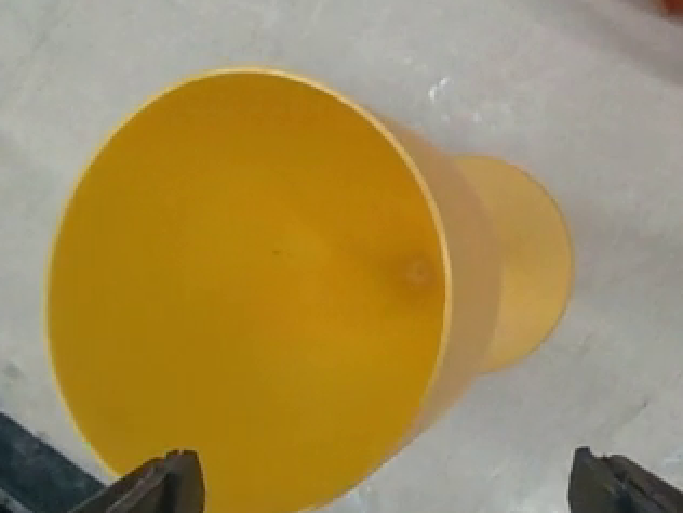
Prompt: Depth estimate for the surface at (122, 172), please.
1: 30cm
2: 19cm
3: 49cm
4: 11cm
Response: 2

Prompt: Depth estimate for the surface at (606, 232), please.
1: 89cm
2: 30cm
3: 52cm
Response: 2

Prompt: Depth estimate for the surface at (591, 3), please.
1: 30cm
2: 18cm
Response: 1

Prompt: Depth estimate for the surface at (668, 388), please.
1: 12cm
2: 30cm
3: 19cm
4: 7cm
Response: 2

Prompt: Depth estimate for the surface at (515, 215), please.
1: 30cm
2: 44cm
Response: 1

